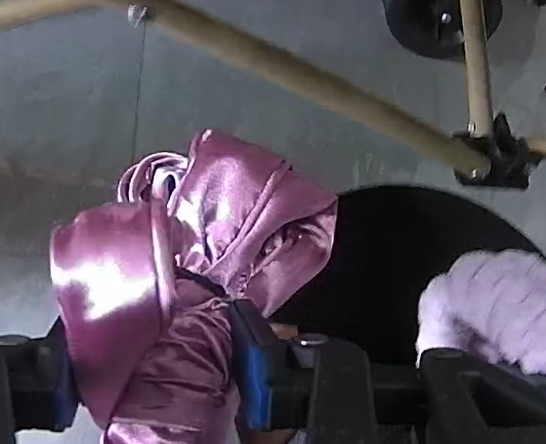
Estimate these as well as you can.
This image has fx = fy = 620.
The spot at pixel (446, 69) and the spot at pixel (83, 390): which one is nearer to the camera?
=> The closer one is the spot at pixel (83, 390).
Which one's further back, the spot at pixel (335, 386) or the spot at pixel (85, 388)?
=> Probably the spot at pixel (85, 388).
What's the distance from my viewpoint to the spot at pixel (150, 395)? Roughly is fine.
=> It's about 13 cm away.
